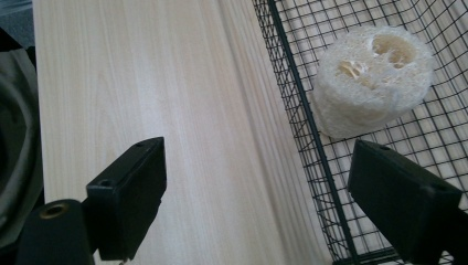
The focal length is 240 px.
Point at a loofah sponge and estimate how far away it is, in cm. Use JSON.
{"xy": [371, 81], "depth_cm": 13.7}
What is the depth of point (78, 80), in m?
0.253
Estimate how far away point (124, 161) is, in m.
0.076
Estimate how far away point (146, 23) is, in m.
0.260
